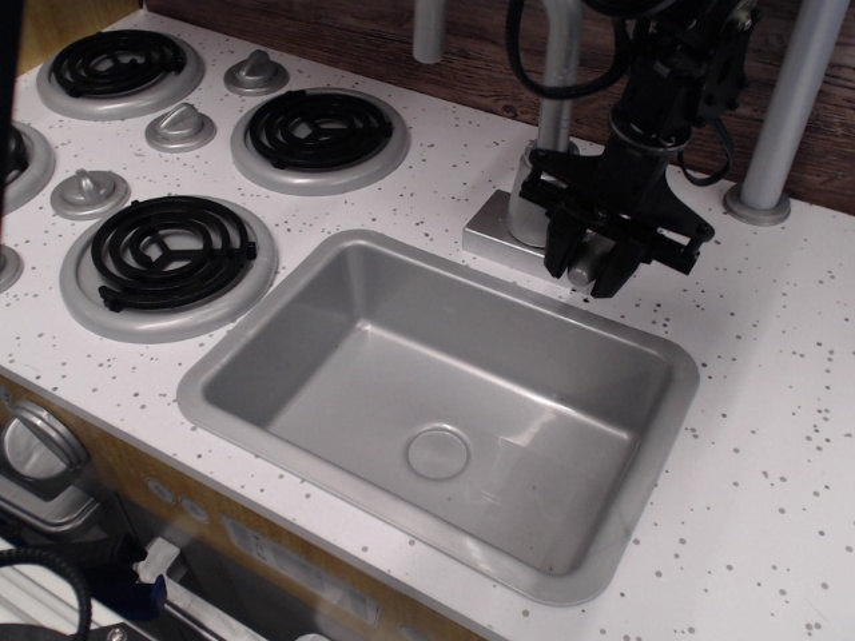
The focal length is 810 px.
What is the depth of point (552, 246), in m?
0.452
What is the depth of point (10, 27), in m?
0.128
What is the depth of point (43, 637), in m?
0.258
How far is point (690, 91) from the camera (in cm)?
35.9
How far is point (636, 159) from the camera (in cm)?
39.3
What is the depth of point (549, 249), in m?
0.455
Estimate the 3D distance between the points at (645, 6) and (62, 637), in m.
0.285
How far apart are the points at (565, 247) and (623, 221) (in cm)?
3.4
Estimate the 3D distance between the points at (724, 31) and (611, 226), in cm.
12.8
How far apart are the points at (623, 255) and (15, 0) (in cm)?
34.8
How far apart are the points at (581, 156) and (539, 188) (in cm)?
2.8
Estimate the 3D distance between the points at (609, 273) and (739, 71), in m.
0.125
